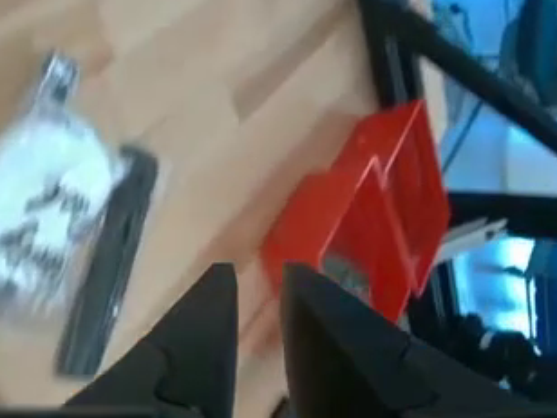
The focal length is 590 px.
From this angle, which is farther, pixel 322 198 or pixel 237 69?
pixel 322 198

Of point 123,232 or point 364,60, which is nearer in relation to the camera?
point 123,232

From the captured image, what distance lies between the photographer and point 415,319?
2.494ft

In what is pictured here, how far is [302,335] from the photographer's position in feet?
0.292

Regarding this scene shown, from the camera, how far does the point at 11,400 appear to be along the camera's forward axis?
265 mm

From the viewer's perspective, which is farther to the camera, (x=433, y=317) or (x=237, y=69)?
(x=433, y=317)

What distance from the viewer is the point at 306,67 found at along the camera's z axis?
47.3 cm

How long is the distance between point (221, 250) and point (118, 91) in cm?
13.6

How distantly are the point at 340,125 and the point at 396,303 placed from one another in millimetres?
163

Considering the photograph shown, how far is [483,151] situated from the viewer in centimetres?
393.2

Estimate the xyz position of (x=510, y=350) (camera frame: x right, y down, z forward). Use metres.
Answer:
(0.282, 0.173, 0.761)

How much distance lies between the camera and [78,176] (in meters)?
0.245

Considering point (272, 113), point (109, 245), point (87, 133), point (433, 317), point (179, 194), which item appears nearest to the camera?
point (87, 133)

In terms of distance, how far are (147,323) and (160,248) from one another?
44 millimetres

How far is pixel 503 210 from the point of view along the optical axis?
61.2 cm

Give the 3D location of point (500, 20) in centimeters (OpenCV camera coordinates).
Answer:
(125.4, -107.8, 345.0)

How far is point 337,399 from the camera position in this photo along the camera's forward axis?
0.077 meters

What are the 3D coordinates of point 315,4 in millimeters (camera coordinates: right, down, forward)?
(29, -167, 477)

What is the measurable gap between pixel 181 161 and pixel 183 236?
0.046 metres

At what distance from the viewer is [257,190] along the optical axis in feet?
1.396

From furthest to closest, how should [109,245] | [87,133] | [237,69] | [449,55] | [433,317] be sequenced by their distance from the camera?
[433,317], [449,55], [237,69], [109,245], [87,133]

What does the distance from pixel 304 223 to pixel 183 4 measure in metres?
0.175

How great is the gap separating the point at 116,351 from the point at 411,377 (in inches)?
11.05
